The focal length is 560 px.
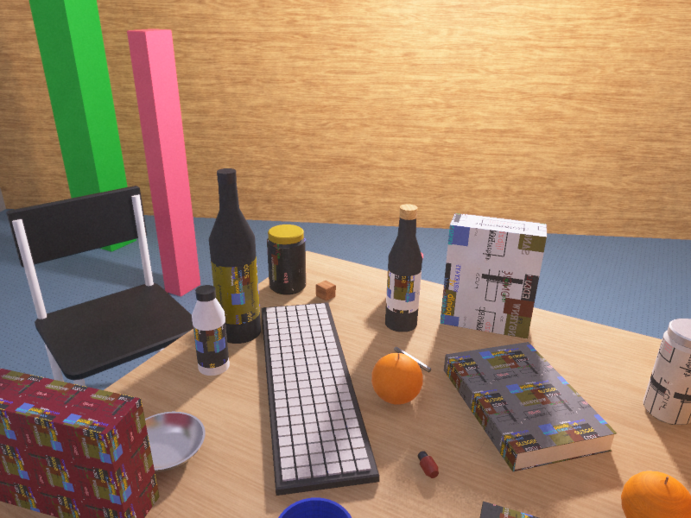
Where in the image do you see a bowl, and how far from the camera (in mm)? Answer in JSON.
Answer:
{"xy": [174, 439], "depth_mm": 760}

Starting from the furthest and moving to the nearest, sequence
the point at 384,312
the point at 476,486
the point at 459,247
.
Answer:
the point at 384,312
the point at 459,247
the point at 476,486

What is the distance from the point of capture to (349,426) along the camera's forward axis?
0.767m

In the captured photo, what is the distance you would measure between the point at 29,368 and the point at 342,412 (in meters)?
2.115

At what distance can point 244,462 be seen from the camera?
2.392 feet

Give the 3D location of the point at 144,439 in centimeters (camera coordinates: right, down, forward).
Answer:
(-22.7, 20.5, 62.8)

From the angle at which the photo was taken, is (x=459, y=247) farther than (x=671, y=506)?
Yes

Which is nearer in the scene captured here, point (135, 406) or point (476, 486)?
point (135, 406)

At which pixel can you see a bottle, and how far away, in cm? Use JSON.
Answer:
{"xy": [234, 263], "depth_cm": 90.5}

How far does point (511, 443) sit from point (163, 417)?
474 millimetres

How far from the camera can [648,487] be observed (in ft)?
2.032

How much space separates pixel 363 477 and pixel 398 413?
0.143m

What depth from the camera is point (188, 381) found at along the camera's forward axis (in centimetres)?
87.8

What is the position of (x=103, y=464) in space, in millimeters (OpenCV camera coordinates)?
(-254, 215, 581)

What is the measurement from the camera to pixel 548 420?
2.497 ft

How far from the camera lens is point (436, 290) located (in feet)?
3.788

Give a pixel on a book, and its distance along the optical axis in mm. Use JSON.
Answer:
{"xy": [527, 406], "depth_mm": 787}

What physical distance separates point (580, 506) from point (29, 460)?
643 mm

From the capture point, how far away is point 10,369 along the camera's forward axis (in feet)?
7.845

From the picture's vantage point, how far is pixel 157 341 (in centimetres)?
179.0
